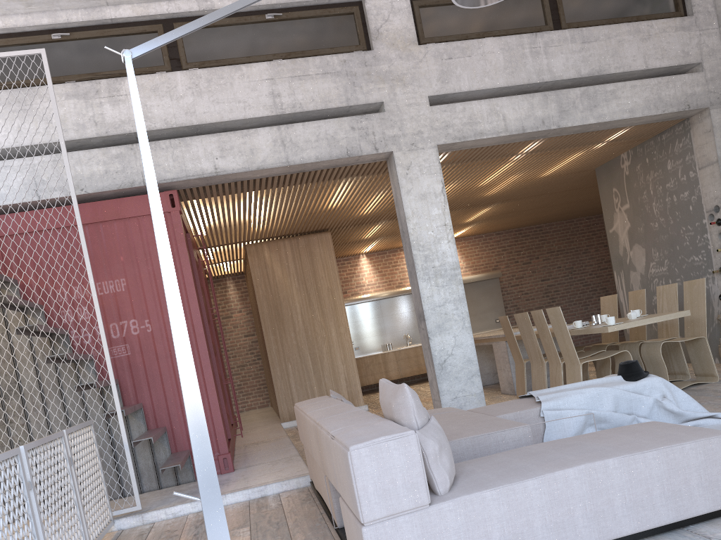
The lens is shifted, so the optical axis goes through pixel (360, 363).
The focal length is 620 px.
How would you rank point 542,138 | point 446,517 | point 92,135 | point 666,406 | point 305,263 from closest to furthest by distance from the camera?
1. point 446,517
2. point 666,406
3. point 92,135
4. point 542,138
5. point 305,263

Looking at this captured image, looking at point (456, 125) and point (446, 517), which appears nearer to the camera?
point (446, 517)

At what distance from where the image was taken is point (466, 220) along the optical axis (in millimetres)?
12845

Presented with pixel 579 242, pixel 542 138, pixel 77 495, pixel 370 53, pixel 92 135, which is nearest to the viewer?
pixel 77 495

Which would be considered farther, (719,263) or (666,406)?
(719,263)

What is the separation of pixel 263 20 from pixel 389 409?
5.43 m

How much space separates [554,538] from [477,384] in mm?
4243

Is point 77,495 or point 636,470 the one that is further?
point 77,495

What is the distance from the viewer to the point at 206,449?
284 centimetres

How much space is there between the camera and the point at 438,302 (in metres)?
7.03

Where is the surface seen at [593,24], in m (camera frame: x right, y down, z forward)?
(2.81, -4.10, 7.46)

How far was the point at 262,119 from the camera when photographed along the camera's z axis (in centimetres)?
674

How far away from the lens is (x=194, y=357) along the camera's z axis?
6655mm

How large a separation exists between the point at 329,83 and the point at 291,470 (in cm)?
422

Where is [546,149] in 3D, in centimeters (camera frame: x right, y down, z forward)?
(248, -284, 821)

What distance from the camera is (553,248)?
51.9 feet

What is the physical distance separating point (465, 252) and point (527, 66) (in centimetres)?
821

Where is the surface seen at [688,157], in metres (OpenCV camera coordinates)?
(4.34, -2.73, 8.17)

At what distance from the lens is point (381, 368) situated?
13889 millimetres

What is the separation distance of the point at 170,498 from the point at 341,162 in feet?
13.3

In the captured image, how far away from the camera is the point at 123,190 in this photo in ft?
21.3

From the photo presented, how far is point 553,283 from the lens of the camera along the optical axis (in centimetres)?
1584

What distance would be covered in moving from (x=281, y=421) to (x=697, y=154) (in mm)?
7288
